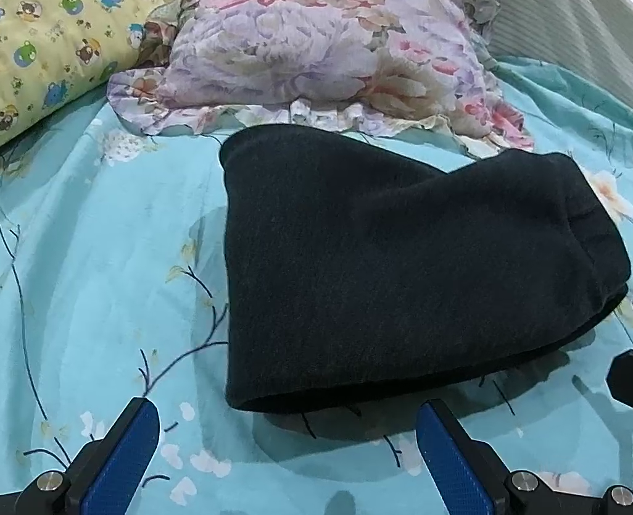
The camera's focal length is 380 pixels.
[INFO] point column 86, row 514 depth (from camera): 5.4 centimetres.
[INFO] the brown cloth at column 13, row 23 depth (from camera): No brown cloth visible.
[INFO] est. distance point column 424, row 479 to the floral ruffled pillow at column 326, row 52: 37.5 centimetres.
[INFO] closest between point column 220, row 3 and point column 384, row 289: Point column 384, row 289.
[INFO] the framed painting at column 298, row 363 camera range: No framed painting visible.
